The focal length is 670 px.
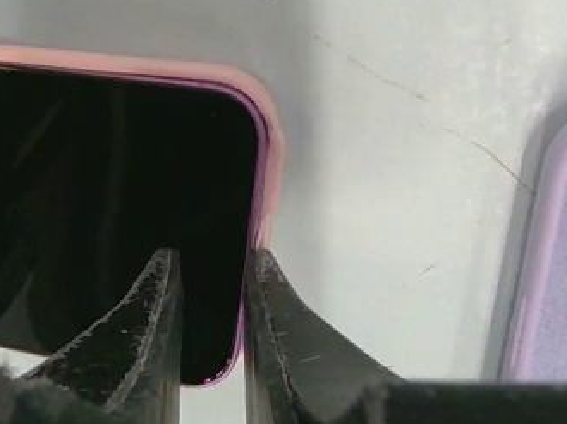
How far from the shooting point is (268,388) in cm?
7.7

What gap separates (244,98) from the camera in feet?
0.46

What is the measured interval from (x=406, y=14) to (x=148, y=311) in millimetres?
83

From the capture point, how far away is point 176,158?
14.3cm

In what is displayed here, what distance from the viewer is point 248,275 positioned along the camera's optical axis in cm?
12.5

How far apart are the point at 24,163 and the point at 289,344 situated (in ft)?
0.28

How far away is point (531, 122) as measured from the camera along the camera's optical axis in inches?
5.77

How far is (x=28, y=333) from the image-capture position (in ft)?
0.52

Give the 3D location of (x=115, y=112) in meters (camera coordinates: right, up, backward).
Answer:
(-0.036, 0.021, -0.141)

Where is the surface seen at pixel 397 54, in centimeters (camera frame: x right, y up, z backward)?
(2.4, 3.4, -14.5)

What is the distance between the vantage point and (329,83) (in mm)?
148

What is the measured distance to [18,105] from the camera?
0.14 meters

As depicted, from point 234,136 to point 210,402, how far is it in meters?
0.07

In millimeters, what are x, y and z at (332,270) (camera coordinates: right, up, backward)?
(11, -14, -161)

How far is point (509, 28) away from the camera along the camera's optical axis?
141mm

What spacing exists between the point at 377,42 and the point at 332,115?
0.060 feet

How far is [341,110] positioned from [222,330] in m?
0.06

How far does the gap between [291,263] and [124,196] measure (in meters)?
0.04
